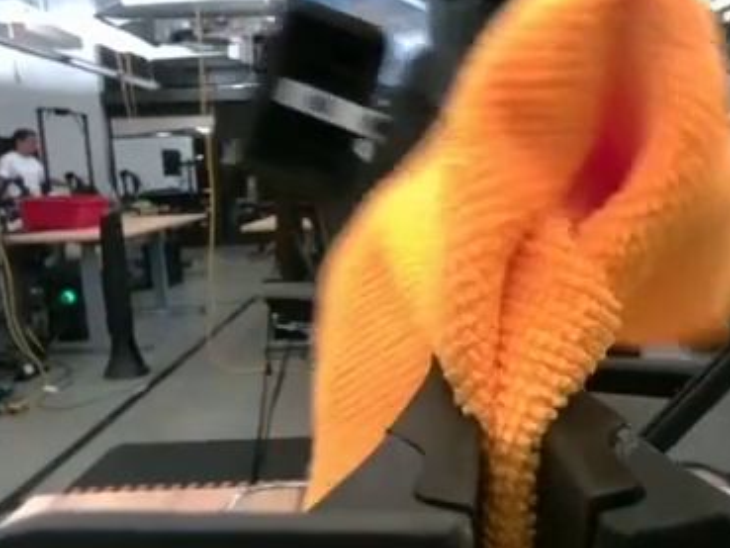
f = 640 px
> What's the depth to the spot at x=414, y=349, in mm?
101 mm
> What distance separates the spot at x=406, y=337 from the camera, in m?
0.102 m
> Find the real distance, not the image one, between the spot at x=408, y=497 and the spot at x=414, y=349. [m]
0.042 m
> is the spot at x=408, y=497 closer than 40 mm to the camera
no
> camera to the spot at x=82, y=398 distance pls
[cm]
367.8 cm
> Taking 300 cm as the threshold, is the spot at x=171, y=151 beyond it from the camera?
yes
